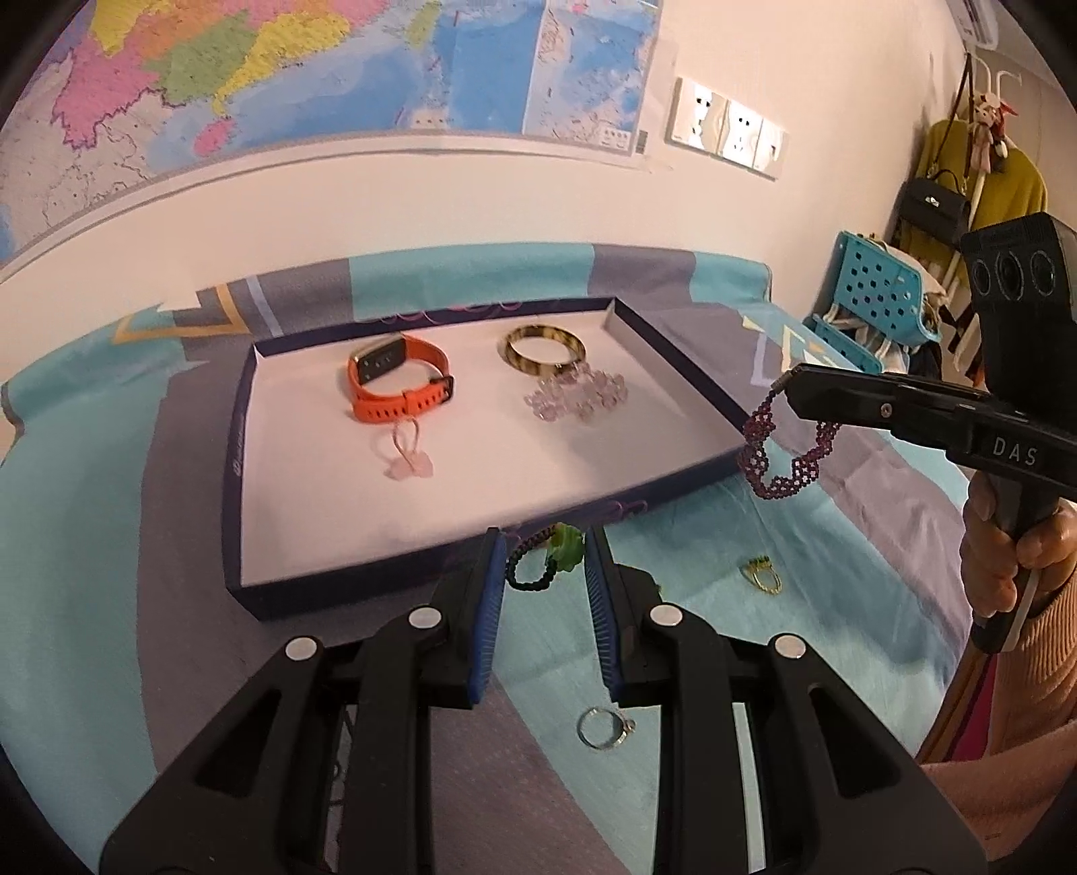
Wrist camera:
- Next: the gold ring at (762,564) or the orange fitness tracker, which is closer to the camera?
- The gold ring.
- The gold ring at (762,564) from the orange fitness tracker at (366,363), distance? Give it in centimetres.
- 26.5 cm.
